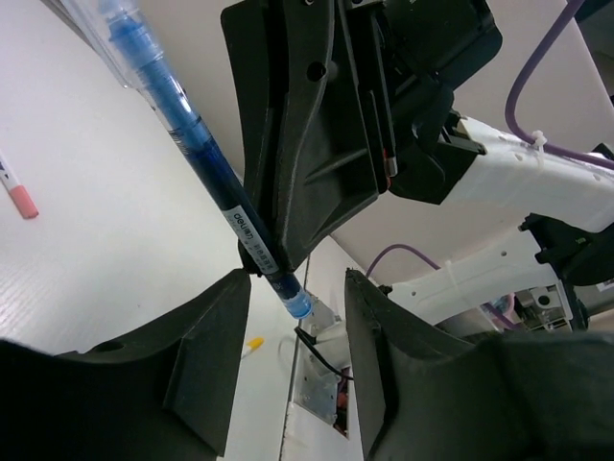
What's the z-distance of the point at (342, 412) from the camera? -> 58.0 cm.
At what distance from the camera does the point at (145, 68) appear? -> 8.6 cm.
Give me the range from the camera to the point at (289, 38). -> 15.6 cm.
